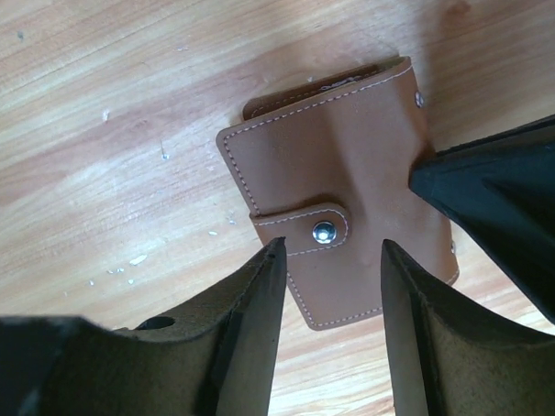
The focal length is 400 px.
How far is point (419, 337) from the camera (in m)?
0.079
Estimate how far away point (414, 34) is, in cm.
15.5
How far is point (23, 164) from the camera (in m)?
0.163
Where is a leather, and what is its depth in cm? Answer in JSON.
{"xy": [322, 150], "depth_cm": 15.4}
